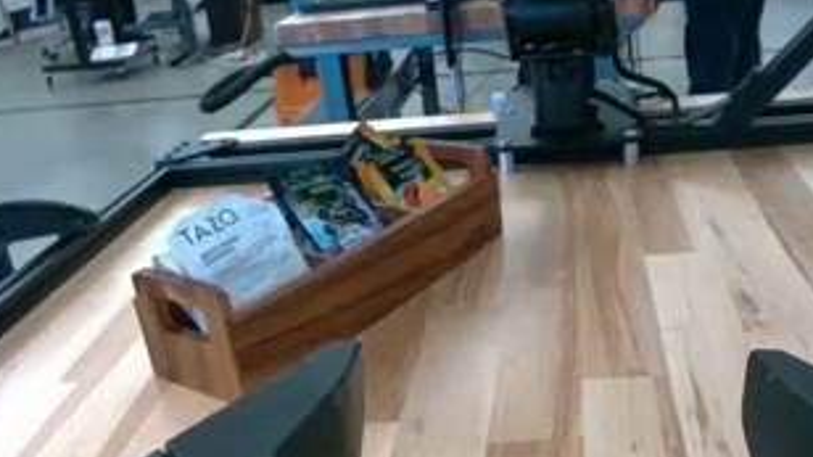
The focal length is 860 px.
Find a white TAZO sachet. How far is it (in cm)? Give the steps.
Position in the image: (233, 244)
Endpoints: (186, 274), (285, 225)
Span in the image = sqrt((285 - 186)**2 + (274 - 225)**2) = 110 px
Physical span ~ 6.2 cm
Depth = focal length * physical span / span in the image = 860 * 6.2 / 110 = 48.5 cm
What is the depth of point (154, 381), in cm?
46.7
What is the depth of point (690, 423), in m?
0.38
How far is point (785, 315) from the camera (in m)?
0.46
